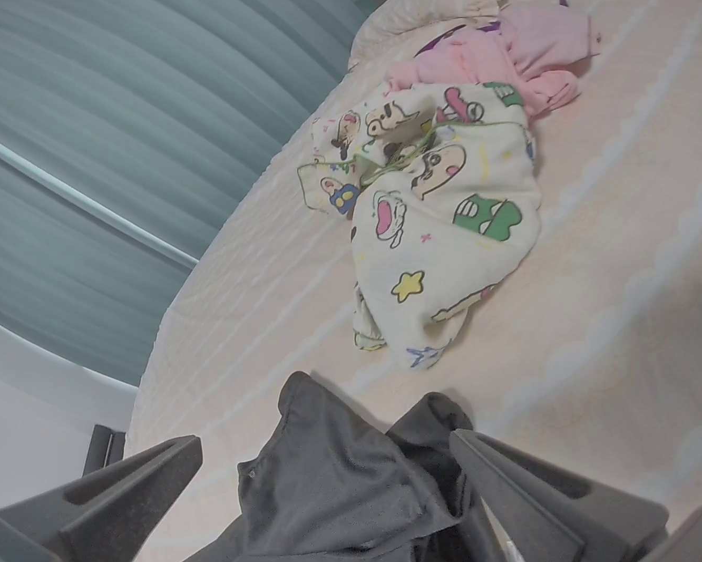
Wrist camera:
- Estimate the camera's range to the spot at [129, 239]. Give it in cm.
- 132.1cm or so.
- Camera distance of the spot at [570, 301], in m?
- Roughly 0.134m from the viewpoint.
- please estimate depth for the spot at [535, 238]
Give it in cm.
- Its depth is about 16.6cm.
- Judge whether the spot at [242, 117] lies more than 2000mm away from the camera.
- no
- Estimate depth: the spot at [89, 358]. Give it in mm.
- Looks like 1576mm.
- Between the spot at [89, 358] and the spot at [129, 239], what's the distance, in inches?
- roughly 48.4in
